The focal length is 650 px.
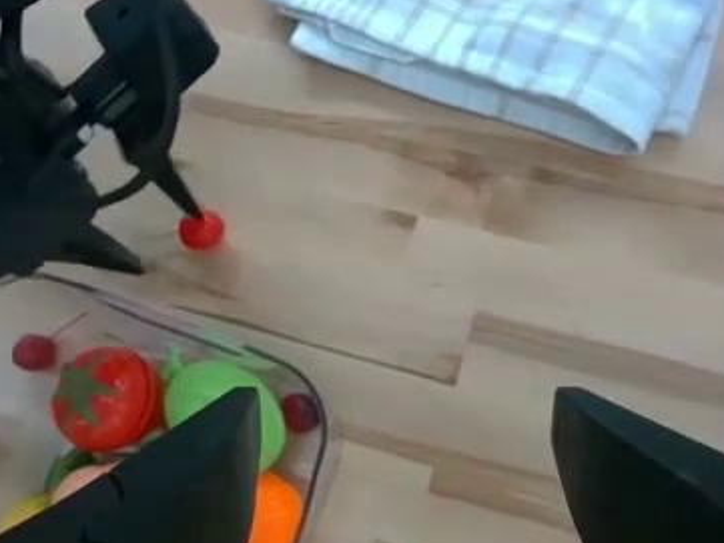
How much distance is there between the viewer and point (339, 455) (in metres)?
0.347

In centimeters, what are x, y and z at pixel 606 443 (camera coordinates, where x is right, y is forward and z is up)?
(3.3, 8.7, -2.3)

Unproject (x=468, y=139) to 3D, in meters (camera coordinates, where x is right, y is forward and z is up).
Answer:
(0.061, 0.381, 0.076)

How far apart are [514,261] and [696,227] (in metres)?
0.099

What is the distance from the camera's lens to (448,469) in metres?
0.338

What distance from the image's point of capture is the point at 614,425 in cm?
8.8

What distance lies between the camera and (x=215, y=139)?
40.3cm

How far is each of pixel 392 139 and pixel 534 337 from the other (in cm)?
14.1

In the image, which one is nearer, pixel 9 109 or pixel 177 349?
pixel 9 109

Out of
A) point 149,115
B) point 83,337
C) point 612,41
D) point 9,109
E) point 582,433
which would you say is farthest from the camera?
point 83,337

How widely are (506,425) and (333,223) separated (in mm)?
148

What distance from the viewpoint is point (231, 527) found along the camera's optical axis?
84 mm

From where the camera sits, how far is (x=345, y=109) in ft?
1.300

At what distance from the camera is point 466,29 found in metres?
0.371

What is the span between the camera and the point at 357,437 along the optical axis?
0.348 m

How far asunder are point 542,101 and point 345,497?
23.8 cm

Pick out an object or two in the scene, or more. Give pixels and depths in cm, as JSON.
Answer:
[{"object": "tupperware", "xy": [125, 397], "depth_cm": 31.9}, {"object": "cherry", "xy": [201, 231], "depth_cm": 36.9}]

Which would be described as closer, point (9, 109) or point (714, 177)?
point (9, 109)
